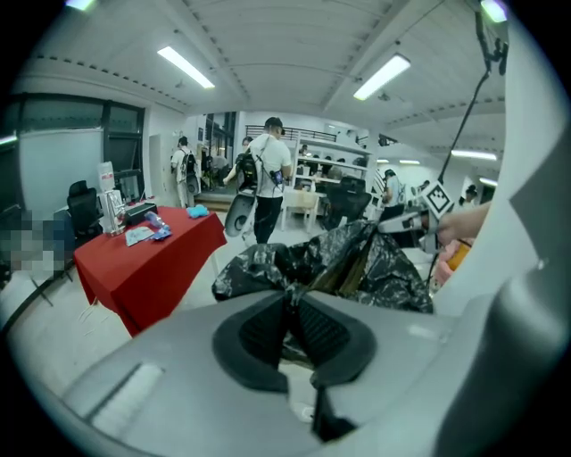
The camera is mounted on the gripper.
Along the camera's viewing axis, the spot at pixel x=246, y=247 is 189.1 cm out.
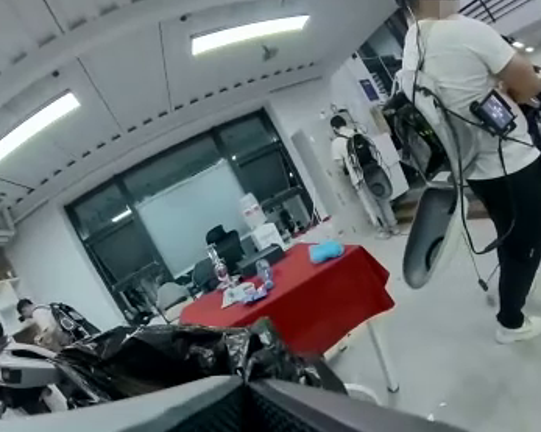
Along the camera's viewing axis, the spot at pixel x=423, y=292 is 156.5 cm out.
